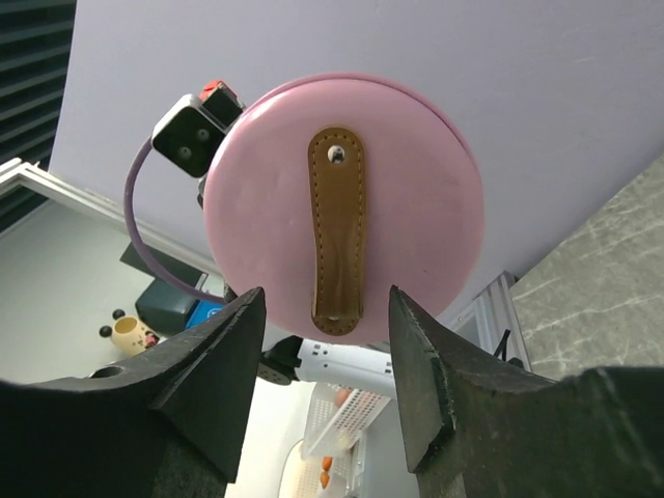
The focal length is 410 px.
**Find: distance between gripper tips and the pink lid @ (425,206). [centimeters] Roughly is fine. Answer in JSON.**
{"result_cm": 5}

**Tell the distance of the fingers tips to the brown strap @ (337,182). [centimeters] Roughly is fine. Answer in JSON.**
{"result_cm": 4}

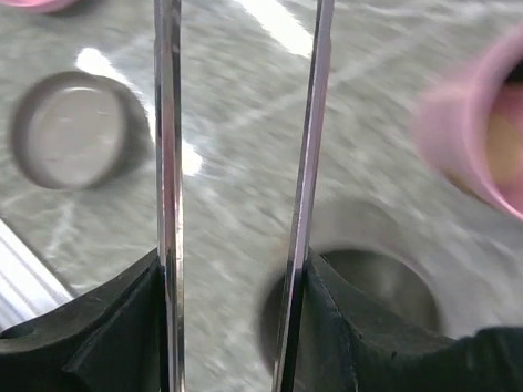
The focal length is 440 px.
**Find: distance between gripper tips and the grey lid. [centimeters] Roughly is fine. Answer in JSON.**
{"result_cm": 32}

